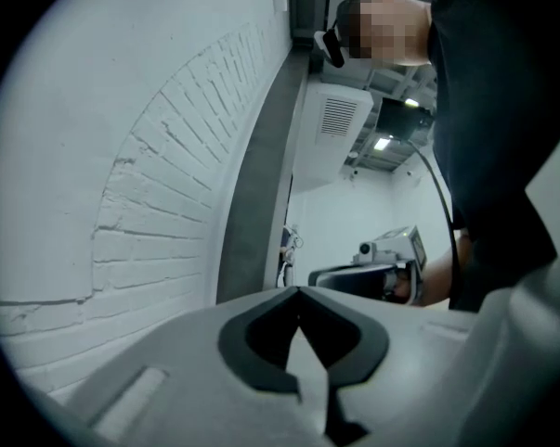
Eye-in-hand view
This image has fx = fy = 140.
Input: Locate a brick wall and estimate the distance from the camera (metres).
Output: column 165, row 197, 0.30 metres
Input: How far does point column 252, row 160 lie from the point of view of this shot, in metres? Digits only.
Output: 0.62
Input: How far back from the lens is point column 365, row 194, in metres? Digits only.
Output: 3.12
